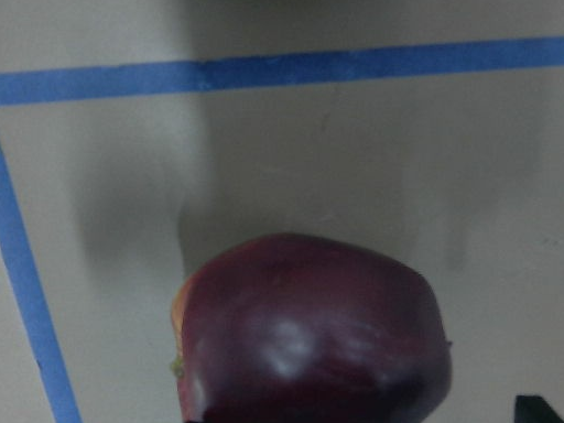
Before approaching the maroon apple, the arm must first move 0.013 meters left and 0.024 meters up.
In camera coordinates, the maroon apple has a depth of 0.135 meters.
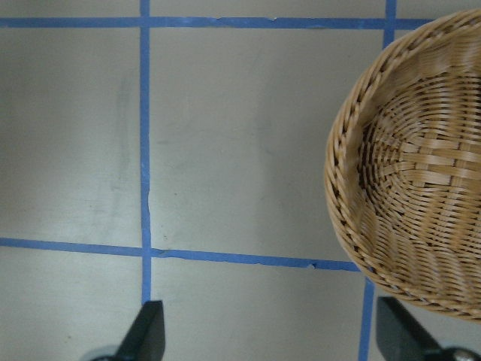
Before approaching the basket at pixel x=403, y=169, the arm must first move 0.139 meters right and 0.049 meters up.
In camera coordinates, the basket has a depth of 0.328 meters.
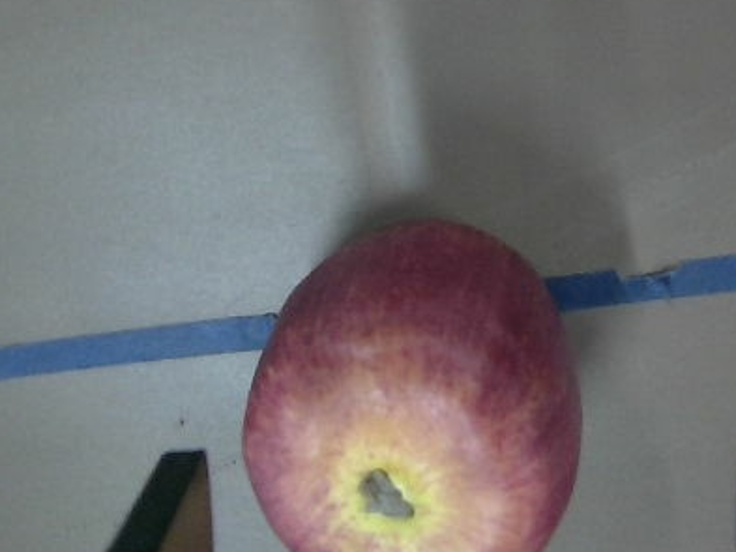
Before approaching the red apple, the arm must first move 0.011 meters left and 0.003 meters up.
In camera coordinates, the red apple has a depth of 0.168 meters.
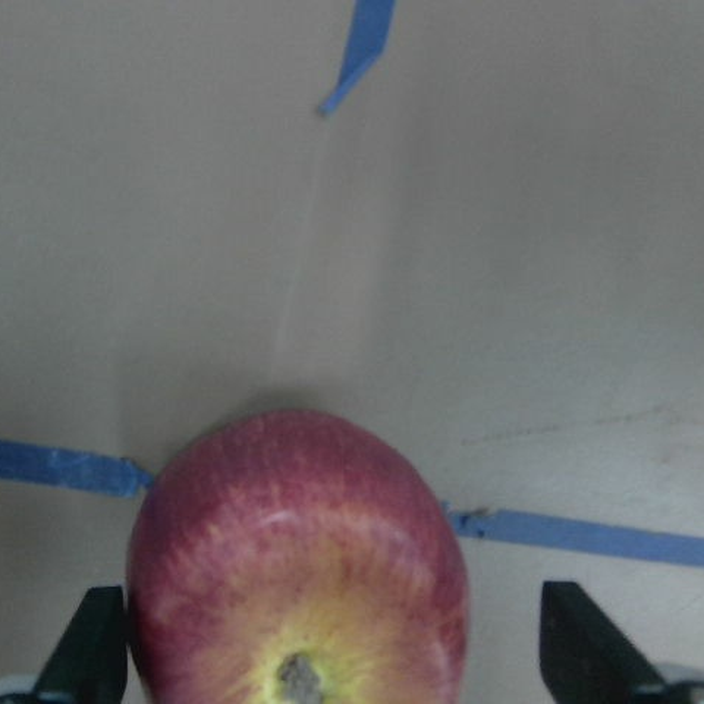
Before approaching the red apple, the arm must first move 0.008 meters left and 0.021 meters up.
In camera coordinates, the red apple has a depth of 0.125 meters.
